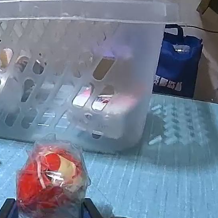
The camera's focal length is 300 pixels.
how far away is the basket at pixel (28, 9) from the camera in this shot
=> 7.6 inches
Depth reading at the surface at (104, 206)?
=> 7.8 inches
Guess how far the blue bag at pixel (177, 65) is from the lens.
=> 33.7 inches
